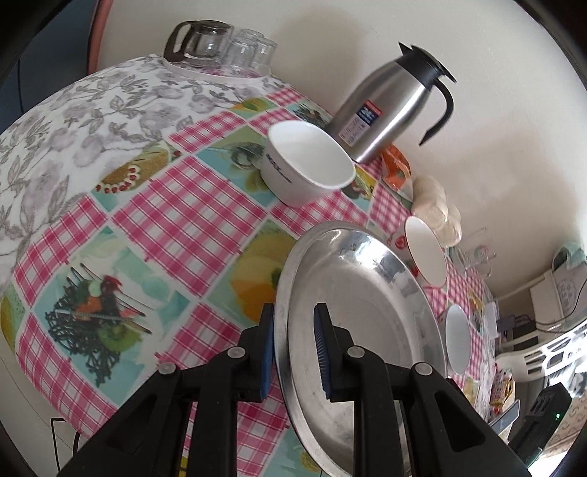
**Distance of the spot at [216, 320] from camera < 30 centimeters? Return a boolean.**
True

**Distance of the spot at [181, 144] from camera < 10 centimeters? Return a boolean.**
False

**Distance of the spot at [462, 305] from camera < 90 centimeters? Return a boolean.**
True

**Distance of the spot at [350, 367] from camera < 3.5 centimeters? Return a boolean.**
False

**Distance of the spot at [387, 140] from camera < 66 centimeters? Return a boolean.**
True

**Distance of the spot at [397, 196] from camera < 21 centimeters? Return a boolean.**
False

